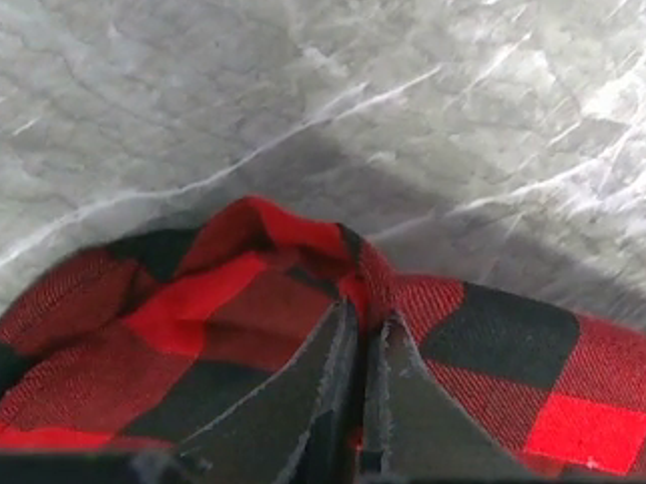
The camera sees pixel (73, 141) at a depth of 19.4 centimetres.
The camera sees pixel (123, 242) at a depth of 21.1 centimetres.
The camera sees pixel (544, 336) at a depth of 21.0 centimetres.
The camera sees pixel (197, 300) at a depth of 20.9 centimetres.
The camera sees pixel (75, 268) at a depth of 20.8 centimetres.
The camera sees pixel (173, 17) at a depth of 18.6 centimetres.
